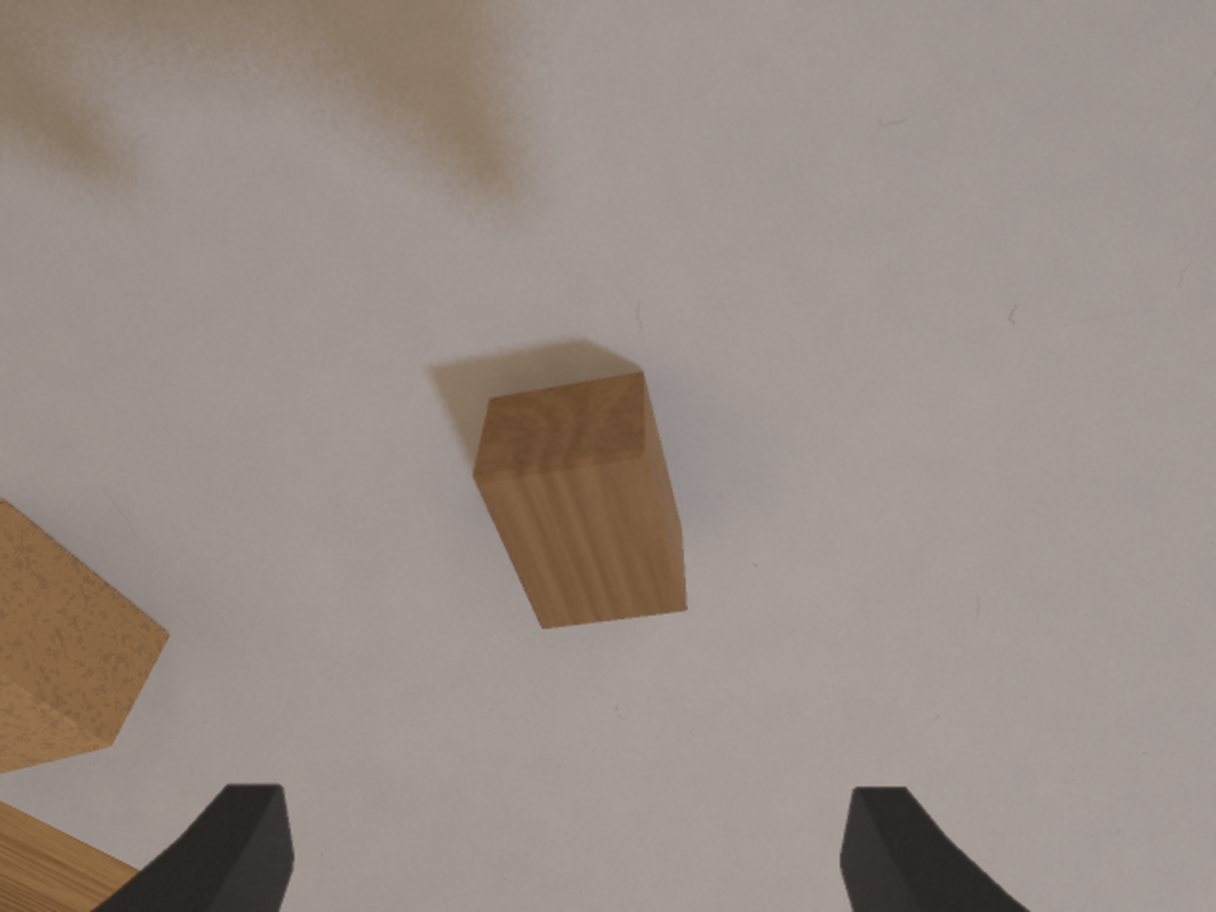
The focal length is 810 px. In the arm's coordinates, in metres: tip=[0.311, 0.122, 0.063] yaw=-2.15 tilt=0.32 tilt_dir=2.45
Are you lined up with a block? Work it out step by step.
Block: at (584, 500)
Where the gripper would land: (599, 325)
Offset right in the image ≈ -0.001 m
Offset up in the image ≈ -0.024 m
Image right, in the arm's axes = (cos(yaw), sin(yaw)) = (cos(-2.15), sin(-2.15)) = (-0.547, -0.837)
Image up, in the arm's axes = (-sin(yaw), cos(yaw)) = (0.837, -0.547)
Move = offset right * image right + offset up * image up = -0.001 * (-0.547, -0.837) + (-0.024) * (0.837, -0.547) = (-0.020, 0.014) m
New position = tip + move = (0.311, 0.122) + (-0.020, 0.014) = (0.291, 0.136) m
Distance to move = sqrt((-0.020)^2 + 0.014^2) = 0.024 m
Lined up (within 0.02 m)? 0.024 >= 0.02, so no
